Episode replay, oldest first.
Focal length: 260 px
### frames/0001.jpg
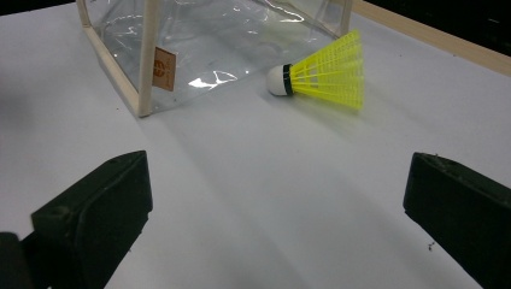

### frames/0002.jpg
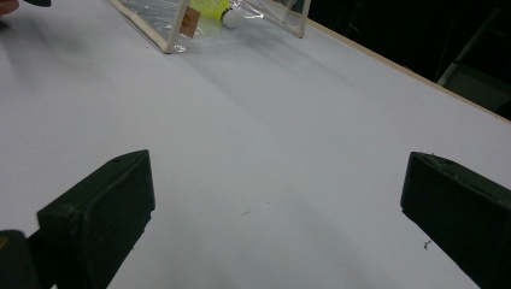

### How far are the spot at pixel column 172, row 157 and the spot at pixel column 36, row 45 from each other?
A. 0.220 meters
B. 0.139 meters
A.

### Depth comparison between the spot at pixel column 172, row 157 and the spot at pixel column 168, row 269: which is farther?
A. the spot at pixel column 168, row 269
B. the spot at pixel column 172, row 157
B.

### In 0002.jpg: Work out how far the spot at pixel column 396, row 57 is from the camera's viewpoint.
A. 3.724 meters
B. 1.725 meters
B.

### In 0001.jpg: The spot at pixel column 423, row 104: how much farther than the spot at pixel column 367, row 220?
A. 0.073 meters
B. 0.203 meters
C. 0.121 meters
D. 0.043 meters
A.

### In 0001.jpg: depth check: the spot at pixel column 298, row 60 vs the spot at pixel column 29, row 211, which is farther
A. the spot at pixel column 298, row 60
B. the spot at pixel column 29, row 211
A.

